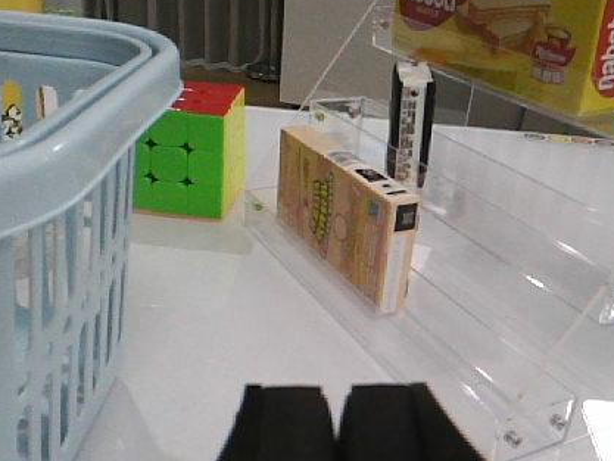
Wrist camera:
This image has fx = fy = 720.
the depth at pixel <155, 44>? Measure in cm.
Approximately 34.3 cm.

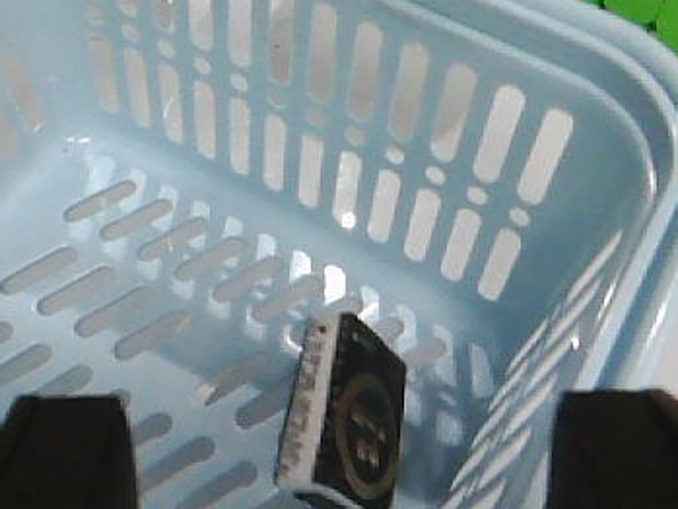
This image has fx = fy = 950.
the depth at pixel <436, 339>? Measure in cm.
Approximately 45.0 cm.

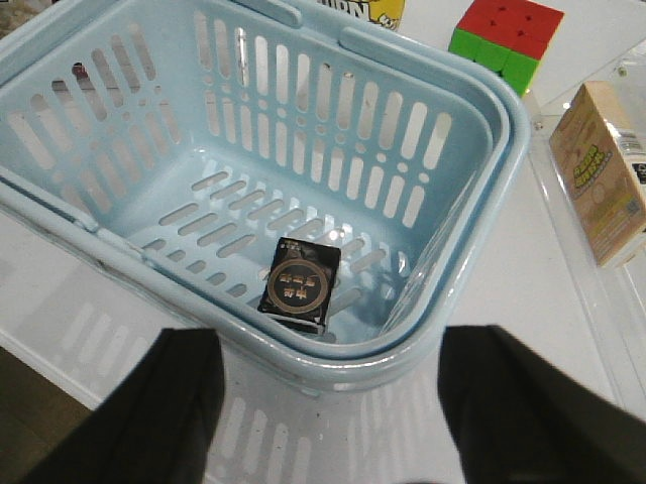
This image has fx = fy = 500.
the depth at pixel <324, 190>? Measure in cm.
Approximately 46.7 cm.

